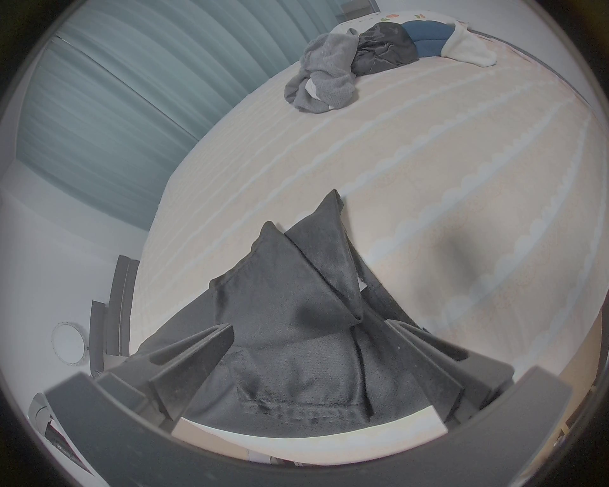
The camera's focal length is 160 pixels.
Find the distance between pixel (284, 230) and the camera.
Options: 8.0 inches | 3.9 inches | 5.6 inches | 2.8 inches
8.0 inches
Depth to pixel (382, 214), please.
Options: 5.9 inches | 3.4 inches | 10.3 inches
5.9 inches
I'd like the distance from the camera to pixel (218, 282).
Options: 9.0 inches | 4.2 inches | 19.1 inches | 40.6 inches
9.0 inches
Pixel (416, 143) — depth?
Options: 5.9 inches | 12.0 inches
5.9 inches
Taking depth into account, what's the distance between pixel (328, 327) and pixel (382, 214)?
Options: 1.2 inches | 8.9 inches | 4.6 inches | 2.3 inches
4.6 inches
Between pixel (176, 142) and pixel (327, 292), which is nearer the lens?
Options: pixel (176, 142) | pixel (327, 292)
pixel (327, 292)
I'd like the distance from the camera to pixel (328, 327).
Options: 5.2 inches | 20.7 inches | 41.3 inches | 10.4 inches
5.2 inches
